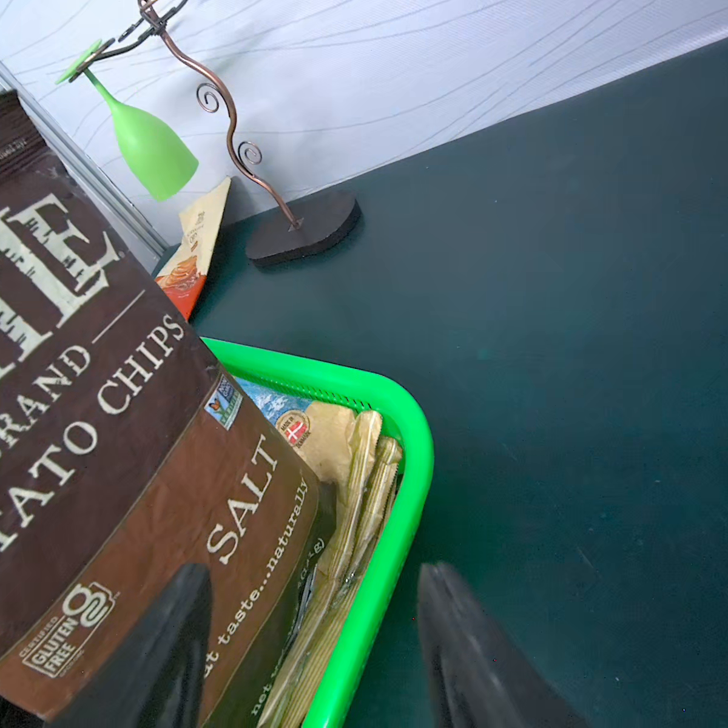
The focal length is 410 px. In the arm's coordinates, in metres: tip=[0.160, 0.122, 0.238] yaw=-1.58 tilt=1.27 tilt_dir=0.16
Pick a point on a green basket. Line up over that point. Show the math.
Green basket: pixel (307, 377)
Spot straight below the gripper: (502, 703)
Offset right in the image ≈ -0.079 m
Offset up in the image ≈ 0.198 m
Image right, in the arm's axes = (cos(yaw), sin(yaw)) = (cos(-1.58), sin(-1.58)) = (-0.009, -1.000)
Image up, in the arm's axes = (-sin(yaw), cos(yaw)) = (1.000, -0.009)
Move = offset right × image right + offset up × image up = -0.079 × (-0.009, -1.000) + 0.198 × (1.000, -0.009) = (0.199, 0.077) m
Target = tip + move = (0.160, 0.122) + (0.199, 0.077) = (0.359, 0.199) m
Length of the move = √(0.199² + 0.077²) = 0.213 m
Lined up before the move (within 0.02 m)? 0.213 ≥ 0.02, so no
